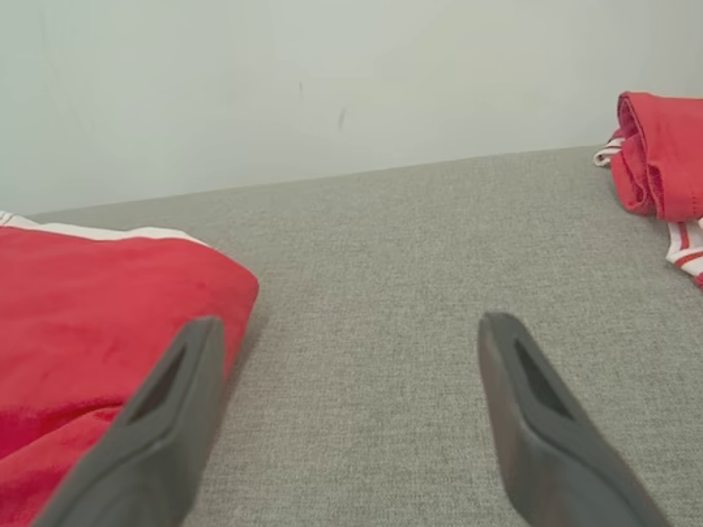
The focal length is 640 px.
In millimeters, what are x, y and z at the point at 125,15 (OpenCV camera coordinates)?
(-213, -232, 630)

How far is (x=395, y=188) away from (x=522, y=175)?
8.4 centimetres

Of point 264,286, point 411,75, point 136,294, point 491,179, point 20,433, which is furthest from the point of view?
point 411,75

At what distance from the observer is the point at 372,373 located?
262 millimetres

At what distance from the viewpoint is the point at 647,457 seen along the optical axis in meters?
0.207

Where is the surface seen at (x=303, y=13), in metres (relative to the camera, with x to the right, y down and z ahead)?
(-0.045, -0.227, 0.608)

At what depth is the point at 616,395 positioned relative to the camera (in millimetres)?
231

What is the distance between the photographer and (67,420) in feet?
0.720

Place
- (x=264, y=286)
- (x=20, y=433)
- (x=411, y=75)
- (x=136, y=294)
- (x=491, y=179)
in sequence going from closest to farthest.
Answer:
(x=20, y=433) → (x=136, y=294) → (x=264, y=286) → (x=491, y=179) → (x=411, y=75)

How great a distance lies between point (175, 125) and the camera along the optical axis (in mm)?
674

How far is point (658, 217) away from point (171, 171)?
509 mm

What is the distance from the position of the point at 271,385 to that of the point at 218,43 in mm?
455

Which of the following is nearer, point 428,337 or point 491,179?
point 428,337

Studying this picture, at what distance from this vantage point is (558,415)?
8.6 centimetres

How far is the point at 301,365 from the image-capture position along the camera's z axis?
0.274 m

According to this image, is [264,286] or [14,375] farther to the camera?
[264,286]

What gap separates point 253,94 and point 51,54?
0.203m

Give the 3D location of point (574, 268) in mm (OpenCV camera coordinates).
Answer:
(106, 2, 305)

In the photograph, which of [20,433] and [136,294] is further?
[136,294]

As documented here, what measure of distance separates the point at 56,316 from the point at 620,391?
0.715 feet

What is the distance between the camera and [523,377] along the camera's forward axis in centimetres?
9.5

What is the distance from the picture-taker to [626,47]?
585 millimetres

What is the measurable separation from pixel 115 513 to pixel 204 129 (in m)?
0.633
